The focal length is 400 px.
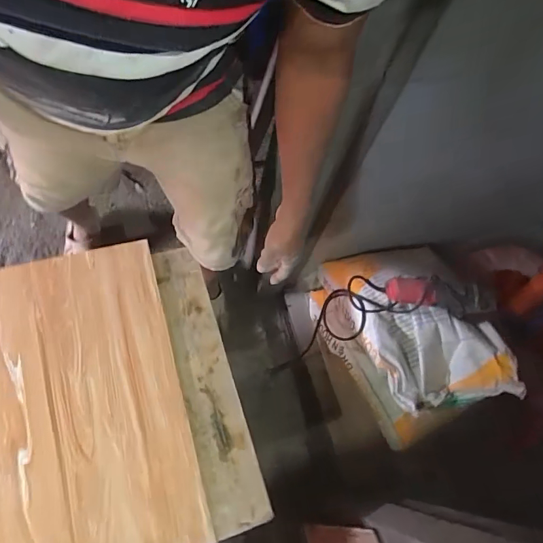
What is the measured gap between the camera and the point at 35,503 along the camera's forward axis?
2.293 feet

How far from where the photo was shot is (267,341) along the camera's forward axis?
4.308 feet

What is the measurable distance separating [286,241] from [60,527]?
2.057 feet

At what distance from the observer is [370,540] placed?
32.15 inches

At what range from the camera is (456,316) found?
1112mm

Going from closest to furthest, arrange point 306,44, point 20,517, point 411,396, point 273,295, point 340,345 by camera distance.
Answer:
point 306,44, point 20,517, point 411,396, point 340,345, point 273,295

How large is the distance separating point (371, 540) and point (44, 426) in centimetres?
67.4

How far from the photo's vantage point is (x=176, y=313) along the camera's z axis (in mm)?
892

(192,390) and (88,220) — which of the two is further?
(88,220)

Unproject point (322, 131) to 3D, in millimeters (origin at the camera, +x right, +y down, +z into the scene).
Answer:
(65, -176, 507)

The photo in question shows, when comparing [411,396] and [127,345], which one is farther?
[411,396]

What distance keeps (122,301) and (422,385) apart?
31.13 inches

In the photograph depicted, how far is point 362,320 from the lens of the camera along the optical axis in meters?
1.10

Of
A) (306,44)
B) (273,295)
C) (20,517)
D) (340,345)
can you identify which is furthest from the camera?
(273,295)

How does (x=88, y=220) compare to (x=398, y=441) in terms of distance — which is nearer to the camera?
(x=398, y=441)

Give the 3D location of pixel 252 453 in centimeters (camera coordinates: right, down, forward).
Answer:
(-3.8, 36.1, 80.3)

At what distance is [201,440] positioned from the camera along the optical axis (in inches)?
31.13

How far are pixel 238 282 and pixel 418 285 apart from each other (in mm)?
567

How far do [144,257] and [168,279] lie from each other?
7.5cm

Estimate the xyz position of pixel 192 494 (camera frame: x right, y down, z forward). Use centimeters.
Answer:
(-14.5, 41.0, 74.1)

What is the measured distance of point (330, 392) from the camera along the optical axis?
1301 millimetres

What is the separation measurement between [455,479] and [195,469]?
0.89 m

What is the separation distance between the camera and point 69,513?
0.70m
